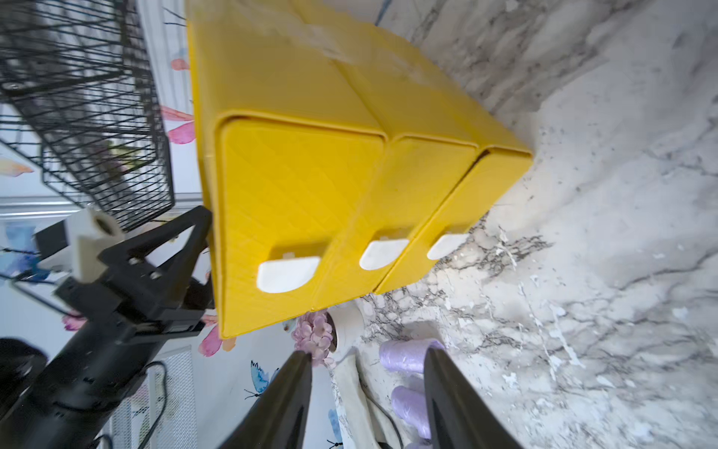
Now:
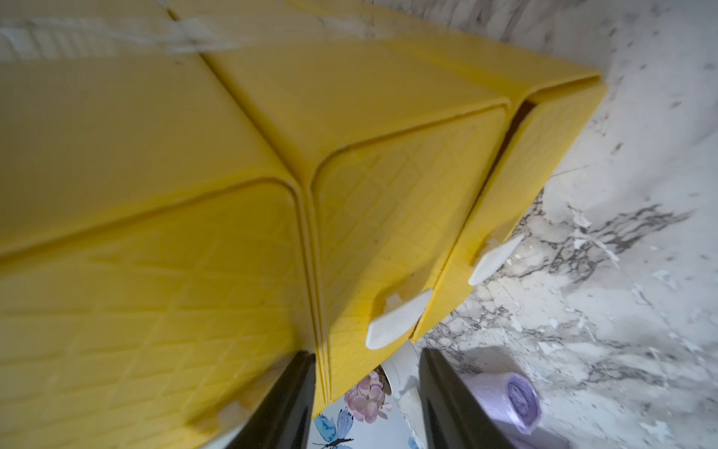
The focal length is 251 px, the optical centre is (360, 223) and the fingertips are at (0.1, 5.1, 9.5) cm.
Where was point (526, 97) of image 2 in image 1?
[487, 147]
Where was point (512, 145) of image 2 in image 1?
[474, 170]
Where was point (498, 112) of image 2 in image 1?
[471, 149]
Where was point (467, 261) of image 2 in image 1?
[430, 240]
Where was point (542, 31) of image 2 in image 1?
[512, 118]
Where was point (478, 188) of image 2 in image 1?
[451, 188]
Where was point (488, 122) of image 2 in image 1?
[465, 152]
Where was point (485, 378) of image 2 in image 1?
[413, 343]
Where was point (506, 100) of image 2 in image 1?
[476, 145]
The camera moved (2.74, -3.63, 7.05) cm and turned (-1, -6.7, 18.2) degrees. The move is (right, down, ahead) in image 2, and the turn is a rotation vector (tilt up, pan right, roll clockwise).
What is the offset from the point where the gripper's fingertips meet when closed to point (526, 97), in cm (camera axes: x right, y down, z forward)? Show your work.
Match in image 1: (487, 147)
Lens distortion: small, but non-square pixels can throw off triangulation
Estimated depth ≈ 8.3 cm
Right of the camera ≈ 5.5 cm
Down from the camera ≈ -3.9 cm
From the fingertips = (right, down, depth) − fingertips = (5.5, -3.9, 8.3) − (0.1, 5.1, 9.5) = (5.4, -9.0, -1.2) cm
Between the fingers? no
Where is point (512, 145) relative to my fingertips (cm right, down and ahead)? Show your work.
Match in image 1: (474, 170)
Lens distortion: small
Without the rotation = (474, 170) rotated by (1, 6.7, -18.2) degrees = (487, 122)
Shift in x = 487 − 512 = -25 px
Pixels from centre = 487 − 360 = 127 px
Depth = (focal length × move right − pixels from centre × move ahead) ÷ shift = (251 × 2.74 − 127 × 7.05) ÷ (-25) = (687.74 − 895.35) ÷ (-25) = -207.61 ÷ (-25) = 8.3 cm
Right of the camera ≈ 5.0 cm
Down from the camera ≈ -2.4 cm
From the fingertips = (right, down, depth) − fingertips = (5.0, -2.4, 8.3) − (0.1, 5.1, 9.5) = (4.9, -7.5, -1.2) cm
Between the fingers? no
